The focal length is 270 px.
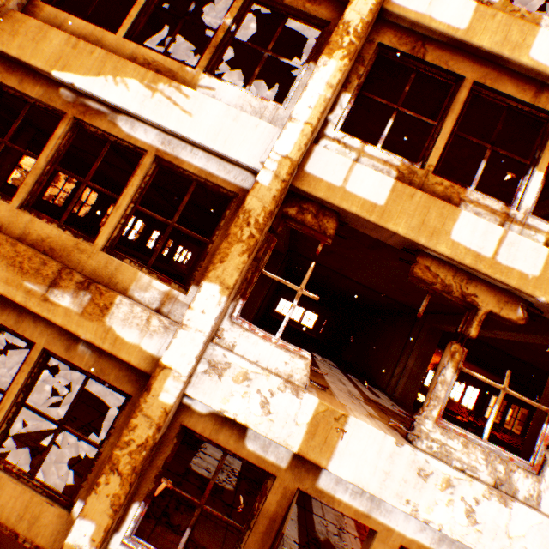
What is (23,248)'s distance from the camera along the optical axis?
144 inches

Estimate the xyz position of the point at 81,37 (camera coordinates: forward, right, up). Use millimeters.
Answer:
(4199, -2959, 3628)

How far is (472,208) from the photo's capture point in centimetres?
374

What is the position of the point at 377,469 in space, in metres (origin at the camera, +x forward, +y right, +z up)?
(3.24, 1.22, -2.31)

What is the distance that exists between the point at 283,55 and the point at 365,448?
23.8 feet

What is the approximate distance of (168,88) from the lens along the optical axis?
3.92 m

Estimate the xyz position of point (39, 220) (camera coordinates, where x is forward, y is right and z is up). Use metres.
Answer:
(3.87, -3.30, 0.77)

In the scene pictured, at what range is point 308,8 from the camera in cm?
418

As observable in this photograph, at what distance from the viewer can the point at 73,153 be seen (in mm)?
10672

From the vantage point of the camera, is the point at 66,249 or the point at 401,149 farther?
the point at 401,149

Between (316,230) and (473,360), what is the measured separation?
1296 cm

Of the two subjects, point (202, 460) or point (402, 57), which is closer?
point (402, 57)

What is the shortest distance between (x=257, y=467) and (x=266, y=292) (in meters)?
5.61

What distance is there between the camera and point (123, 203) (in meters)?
3.85

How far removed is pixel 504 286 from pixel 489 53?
3.31 m

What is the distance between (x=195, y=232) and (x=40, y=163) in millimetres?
12465

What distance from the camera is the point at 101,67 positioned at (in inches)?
157

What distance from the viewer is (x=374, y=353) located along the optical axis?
10.5 metres

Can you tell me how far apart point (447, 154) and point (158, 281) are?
6.69 metres

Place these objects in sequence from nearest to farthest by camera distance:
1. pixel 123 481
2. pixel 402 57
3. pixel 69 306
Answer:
pixel 123 481 → pixel 69 306 → pixel 402 57

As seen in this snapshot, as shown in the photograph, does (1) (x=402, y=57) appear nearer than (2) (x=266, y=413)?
No

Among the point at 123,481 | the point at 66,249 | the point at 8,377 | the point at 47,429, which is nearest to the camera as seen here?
the point at 123,481

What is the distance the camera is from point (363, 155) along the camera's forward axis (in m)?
3.87
